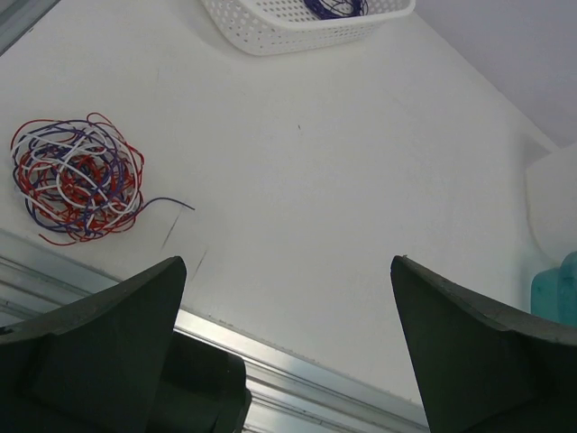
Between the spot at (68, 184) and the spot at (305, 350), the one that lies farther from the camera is the spot at (305, 350).
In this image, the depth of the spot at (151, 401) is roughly 117 millimeters.
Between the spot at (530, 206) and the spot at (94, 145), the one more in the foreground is the spot at (94, 145).
